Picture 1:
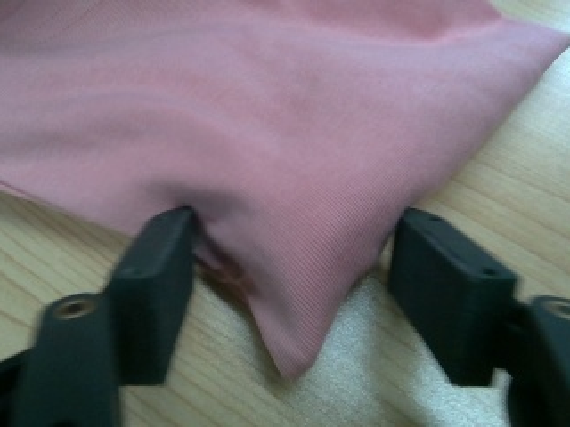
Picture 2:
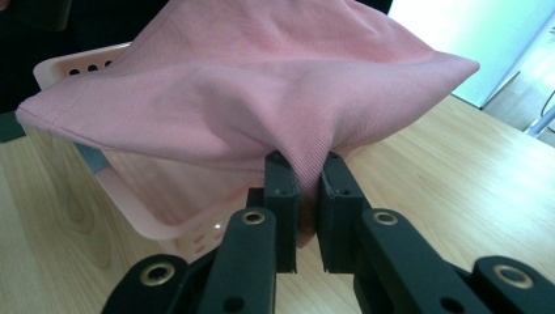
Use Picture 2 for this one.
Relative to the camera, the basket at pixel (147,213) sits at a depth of 15.2 centimeters.
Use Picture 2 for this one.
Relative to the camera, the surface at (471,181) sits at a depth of 31.8 centimeters.
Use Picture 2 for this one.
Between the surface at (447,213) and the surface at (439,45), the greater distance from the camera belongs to the surface at (439,45).
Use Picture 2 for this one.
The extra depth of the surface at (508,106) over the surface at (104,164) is 153.8 centimeters.
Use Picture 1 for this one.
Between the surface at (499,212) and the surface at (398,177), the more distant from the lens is the surface at (499,212).
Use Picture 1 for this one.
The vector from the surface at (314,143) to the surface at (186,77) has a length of 3.9 centimeters.
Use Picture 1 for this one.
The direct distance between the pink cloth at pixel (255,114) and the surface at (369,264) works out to 4.6 centimeters.
